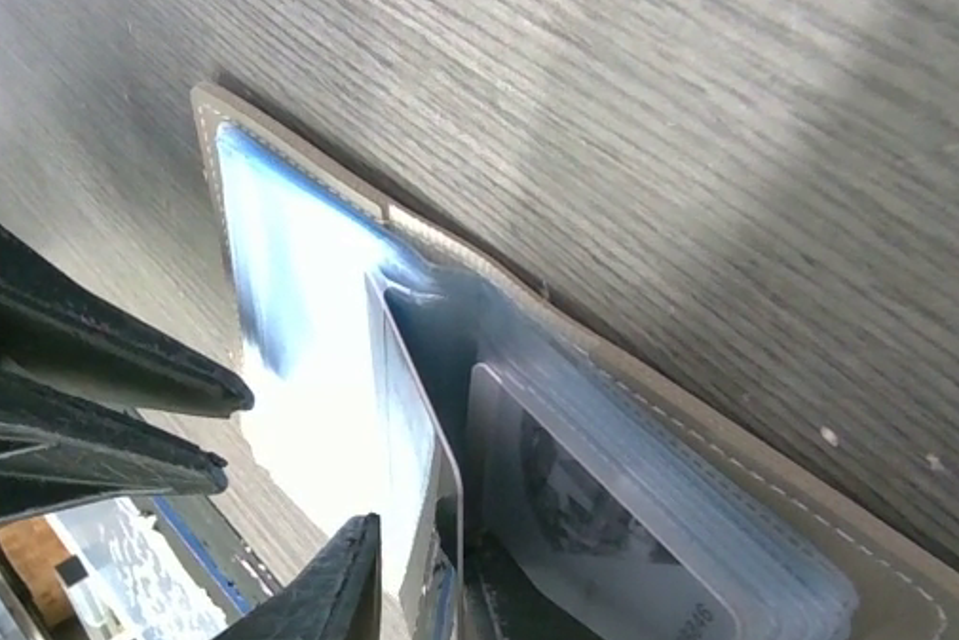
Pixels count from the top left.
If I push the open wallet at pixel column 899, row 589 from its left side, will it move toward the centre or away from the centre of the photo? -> away from the centre
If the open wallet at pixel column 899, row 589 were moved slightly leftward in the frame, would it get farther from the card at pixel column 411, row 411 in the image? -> no
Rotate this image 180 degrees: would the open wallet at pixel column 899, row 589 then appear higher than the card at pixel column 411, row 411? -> yes
